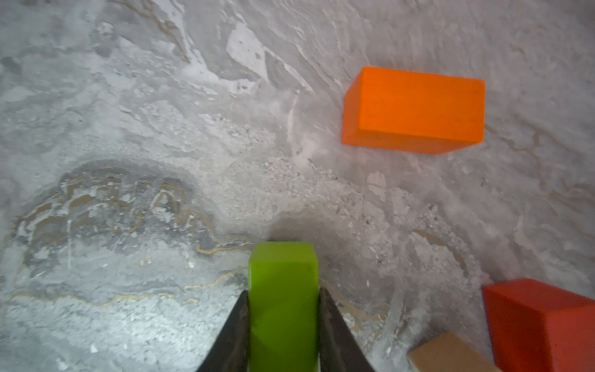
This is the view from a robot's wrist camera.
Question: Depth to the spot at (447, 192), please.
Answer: approx. 13 centimetres

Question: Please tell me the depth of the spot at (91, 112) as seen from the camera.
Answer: approx. 13 centimetres

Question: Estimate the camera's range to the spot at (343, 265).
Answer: approx. 12 centimetres

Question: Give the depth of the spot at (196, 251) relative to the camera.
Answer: approx. 12 centimetres

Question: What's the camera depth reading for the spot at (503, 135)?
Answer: approx. 13 centimetres

